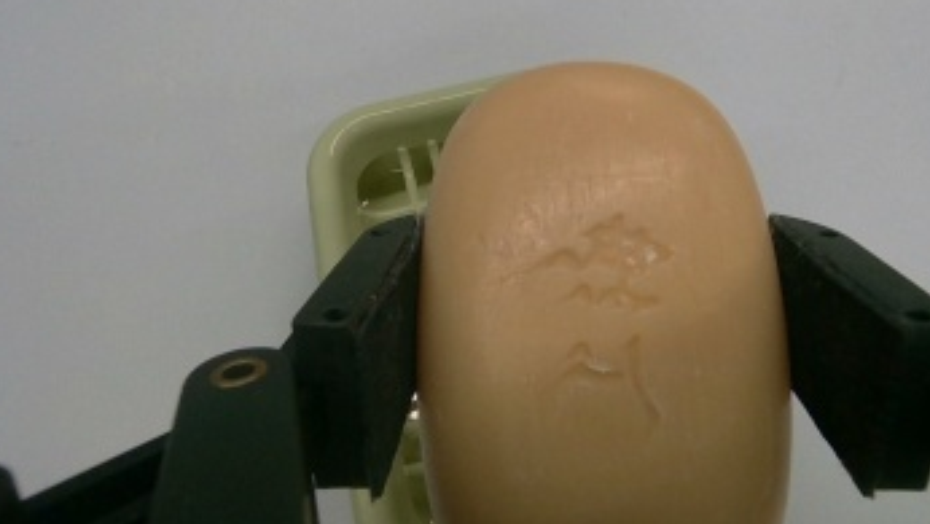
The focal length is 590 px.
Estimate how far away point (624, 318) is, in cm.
7.5
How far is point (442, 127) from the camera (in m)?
0.17
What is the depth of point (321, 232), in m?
0.15
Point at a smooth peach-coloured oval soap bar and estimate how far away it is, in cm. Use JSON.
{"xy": [603, 353], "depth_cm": 7.4}
